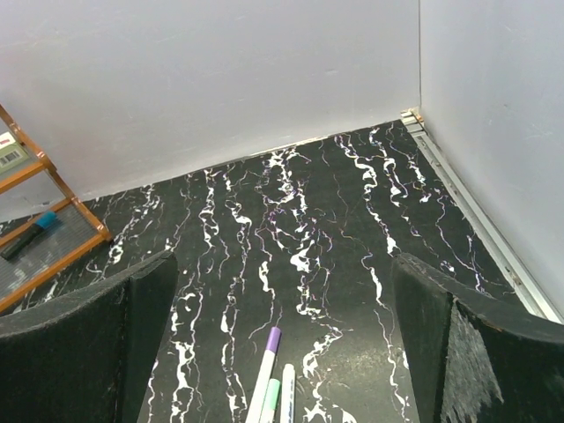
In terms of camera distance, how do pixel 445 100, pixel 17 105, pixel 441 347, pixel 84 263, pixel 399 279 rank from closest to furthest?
pixel 441 347, pixel 399 279, pixel 445 100, pixel 84 263, pixel 17 105

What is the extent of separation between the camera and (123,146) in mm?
747

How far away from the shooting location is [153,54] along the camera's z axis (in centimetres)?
64.7

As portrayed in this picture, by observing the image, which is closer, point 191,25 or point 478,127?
point 478,127

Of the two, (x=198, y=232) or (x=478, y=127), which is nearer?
(x=478, y=127)

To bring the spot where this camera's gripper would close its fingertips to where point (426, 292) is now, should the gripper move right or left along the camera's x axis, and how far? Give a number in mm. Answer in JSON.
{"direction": "right", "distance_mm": 41}

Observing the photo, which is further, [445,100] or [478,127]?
[445,100]

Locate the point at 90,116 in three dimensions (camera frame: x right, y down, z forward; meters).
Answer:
(-0.345, -0.171, 0.705)

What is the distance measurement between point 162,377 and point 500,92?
1.701 feet

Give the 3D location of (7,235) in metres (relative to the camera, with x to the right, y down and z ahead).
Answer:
(-0.487, 0.043, 0.699)

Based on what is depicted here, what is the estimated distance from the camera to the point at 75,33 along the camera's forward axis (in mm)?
618

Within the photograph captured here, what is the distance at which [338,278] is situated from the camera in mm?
492

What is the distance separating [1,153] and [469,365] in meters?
0.692

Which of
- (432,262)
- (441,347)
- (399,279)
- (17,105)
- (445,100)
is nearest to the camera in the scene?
(441,347)

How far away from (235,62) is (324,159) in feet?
0.751

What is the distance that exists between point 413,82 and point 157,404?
66.6cm

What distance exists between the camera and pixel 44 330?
77 millimetres

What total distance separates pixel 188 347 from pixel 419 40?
2.030 feet

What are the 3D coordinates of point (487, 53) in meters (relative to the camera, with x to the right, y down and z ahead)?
(0.247, -0.190, 0.444)

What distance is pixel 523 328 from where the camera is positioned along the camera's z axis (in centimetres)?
6.9

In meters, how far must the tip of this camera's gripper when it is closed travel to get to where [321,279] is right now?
0.359

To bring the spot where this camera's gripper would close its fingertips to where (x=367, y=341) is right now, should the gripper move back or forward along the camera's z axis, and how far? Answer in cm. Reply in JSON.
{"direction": "forward", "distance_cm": 27.1}

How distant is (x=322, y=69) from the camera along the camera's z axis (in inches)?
26.96

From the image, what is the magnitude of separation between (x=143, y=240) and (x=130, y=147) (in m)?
0.208

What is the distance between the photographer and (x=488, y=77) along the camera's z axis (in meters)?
0.451

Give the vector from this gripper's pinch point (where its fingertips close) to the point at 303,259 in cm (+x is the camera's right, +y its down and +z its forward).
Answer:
(3.0, 4.7, 38.0)

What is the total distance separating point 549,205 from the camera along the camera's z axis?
1.260 ft
